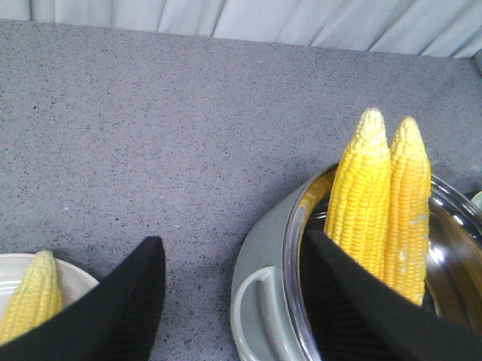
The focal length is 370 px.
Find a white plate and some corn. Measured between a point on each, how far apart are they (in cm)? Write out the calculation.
White plate: pixel (76, 281), depth ≈ 32.0 cm
Corn: pixel (357, 216), depth ≈ 29.8 cm
Difference in the image plane ≈ 23.9 cm
Depth difference = 32.0 − 29.8 = 2.2 cm
Straight-line distance = √(difference in the image plane² + depth difference²) = √(23.9² + 2.2²) = 24.0 cm
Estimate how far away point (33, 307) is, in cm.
28.1
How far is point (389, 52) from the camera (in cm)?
72.8
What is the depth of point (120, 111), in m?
0.454
